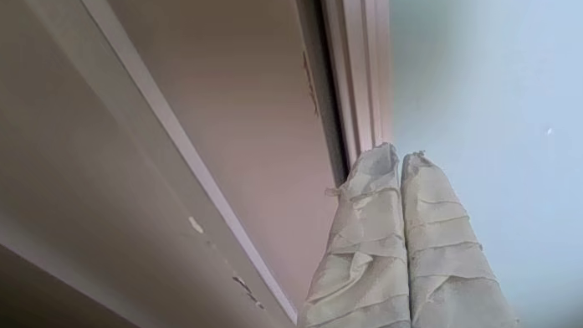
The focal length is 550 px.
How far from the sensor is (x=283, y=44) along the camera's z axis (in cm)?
17.5

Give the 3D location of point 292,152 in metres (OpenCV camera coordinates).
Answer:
(0.001, -0.004, 0.224)

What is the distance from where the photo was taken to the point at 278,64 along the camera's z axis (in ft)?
0.597

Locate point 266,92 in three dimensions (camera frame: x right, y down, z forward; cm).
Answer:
(-0.8, -2.5, 19.4)

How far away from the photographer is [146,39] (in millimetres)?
173

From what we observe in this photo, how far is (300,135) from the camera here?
0.214 m

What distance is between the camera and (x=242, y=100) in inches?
7.75

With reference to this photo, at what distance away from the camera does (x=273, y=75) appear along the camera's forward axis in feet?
0.612

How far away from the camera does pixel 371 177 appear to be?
0.117 meters

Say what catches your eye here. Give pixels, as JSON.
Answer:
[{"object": "grey wardrobe side wall", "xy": [57, 132]}]

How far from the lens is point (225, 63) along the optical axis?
0.596ft
